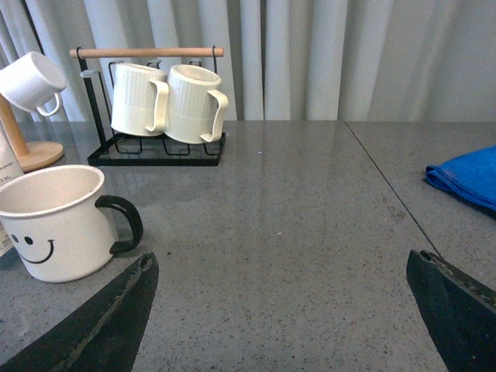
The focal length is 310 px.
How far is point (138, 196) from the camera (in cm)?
43.9
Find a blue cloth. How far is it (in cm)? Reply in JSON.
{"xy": [464, 177], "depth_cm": 42.3}
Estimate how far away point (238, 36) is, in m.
0.672
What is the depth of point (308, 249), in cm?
33.7
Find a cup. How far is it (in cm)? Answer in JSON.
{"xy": [59, 221], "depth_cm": 26.0}
